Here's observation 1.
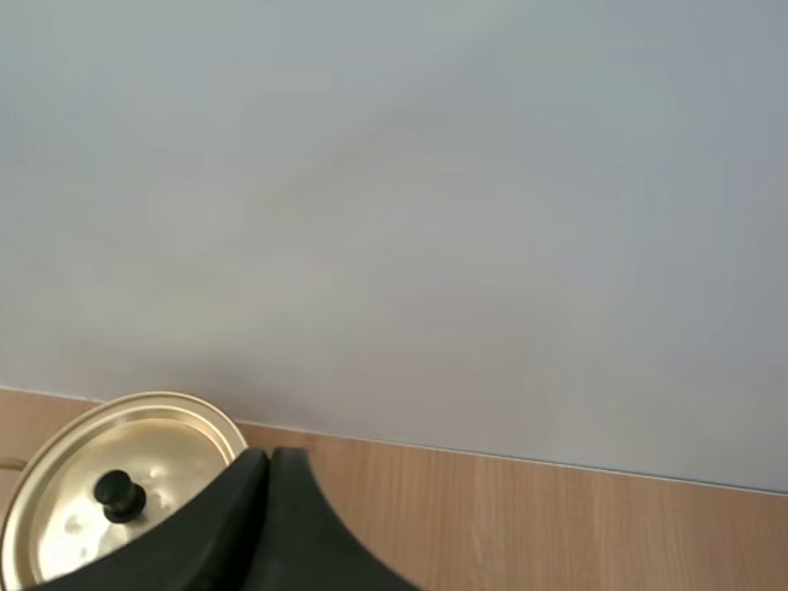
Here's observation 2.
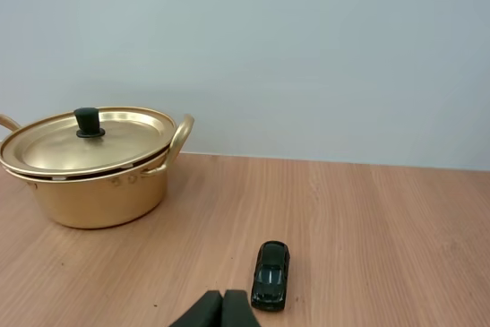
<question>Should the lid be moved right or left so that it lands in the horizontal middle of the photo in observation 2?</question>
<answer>right</answer>
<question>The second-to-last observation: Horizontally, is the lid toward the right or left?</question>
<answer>left</answer>
